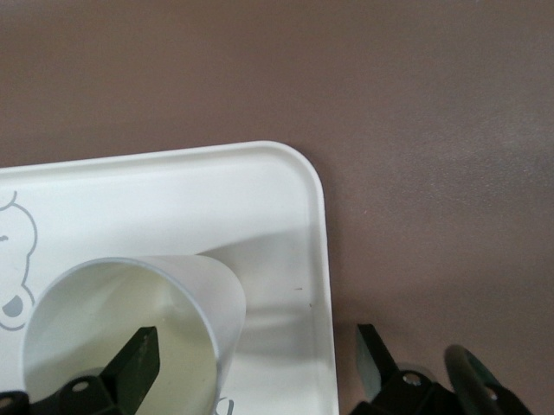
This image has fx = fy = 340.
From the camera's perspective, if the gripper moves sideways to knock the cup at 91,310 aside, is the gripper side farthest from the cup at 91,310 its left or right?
Right
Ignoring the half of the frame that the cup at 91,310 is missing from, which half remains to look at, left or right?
Left
